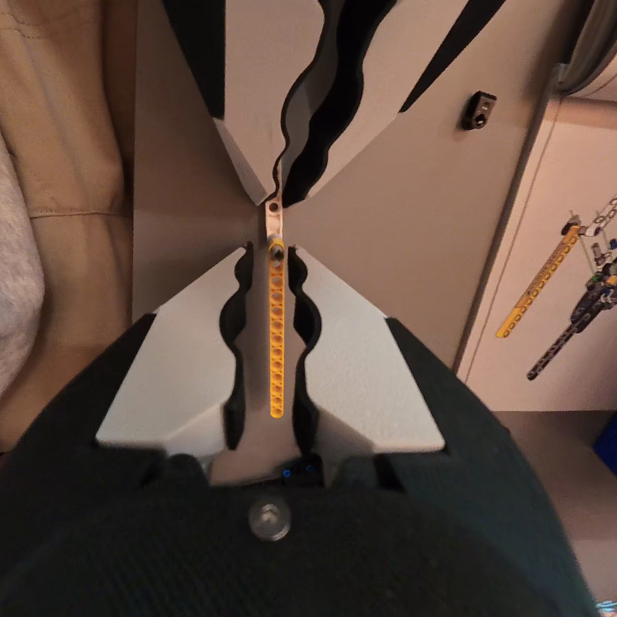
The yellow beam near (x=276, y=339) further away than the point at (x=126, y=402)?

yes

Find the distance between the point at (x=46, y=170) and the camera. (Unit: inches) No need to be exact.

around 6 in

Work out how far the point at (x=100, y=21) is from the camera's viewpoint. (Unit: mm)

around 147 mm

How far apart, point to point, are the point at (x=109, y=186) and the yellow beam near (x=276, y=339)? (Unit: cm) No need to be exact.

around 13 cm

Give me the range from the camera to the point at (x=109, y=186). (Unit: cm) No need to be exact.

around 19 cm

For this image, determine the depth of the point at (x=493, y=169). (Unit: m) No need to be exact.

around 0.18 m

